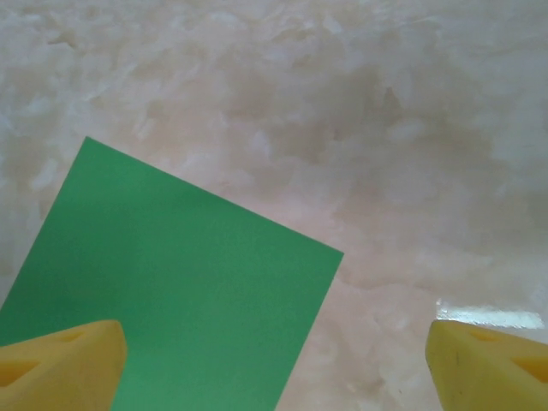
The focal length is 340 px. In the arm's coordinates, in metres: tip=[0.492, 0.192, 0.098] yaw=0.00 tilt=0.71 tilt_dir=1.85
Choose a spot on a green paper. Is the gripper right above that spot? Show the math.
Green paper: pixel (214, 288)
Where the gripper would land: (312, 313)
Gap right in the image ≈ -0.053 m
Gap up in the image ≈ 0.012 m
Image right, in the arm's axes = (cos(yaw), sin(yaw)) = (cos(0.00), sin(0.00)) = (1.000, 0.000)
Image up, in the arm's axes = (-sin(yaw), cos(yaw)) = (0.000, 1.000)
Move = gap right × image right + gap up × image up = -0.053 × (1.000, 0.000) + 0.012 × (0.000, 1.000) = (-0.053, 0.012) m
New position = tip + move = (0.492, 0.192) + (-0.053, 0.012) = (0.439, 0.204) m
Distance to move = √((-0.053)² + 0.012²) = 0.054 m
Lined up (within 0.02 m)? 0.054 ≥ 0.02, so no
